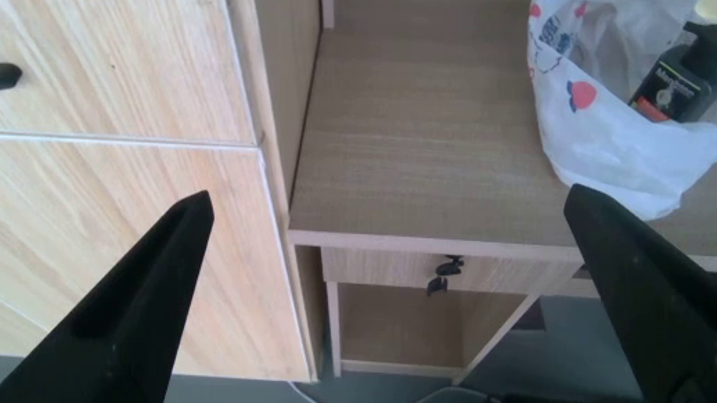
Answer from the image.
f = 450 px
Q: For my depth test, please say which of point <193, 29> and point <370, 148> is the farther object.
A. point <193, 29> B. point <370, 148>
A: B
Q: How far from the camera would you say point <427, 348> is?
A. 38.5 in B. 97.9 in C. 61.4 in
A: A
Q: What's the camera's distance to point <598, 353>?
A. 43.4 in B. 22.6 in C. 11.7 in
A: A
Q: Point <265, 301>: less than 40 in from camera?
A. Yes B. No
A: A
